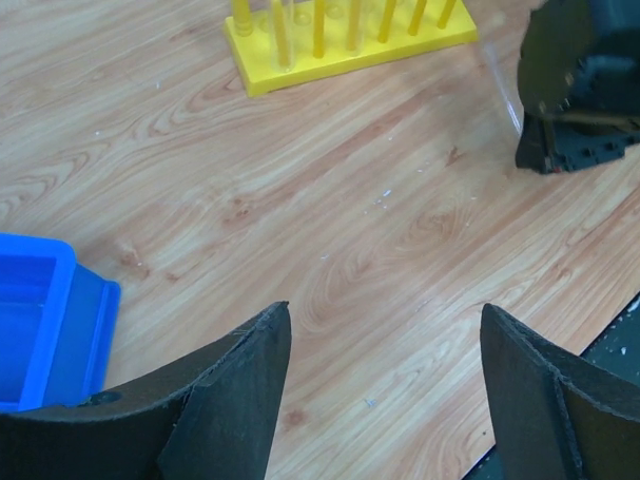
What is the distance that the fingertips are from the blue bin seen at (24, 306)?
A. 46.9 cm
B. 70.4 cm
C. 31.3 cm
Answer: C
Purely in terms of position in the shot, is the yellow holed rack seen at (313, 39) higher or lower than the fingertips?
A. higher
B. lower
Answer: A
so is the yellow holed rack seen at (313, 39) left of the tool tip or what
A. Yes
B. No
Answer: A
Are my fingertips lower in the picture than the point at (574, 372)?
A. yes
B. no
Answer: B
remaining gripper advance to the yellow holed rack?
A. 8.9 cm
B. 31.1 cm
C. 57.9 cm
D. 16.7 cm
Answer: B
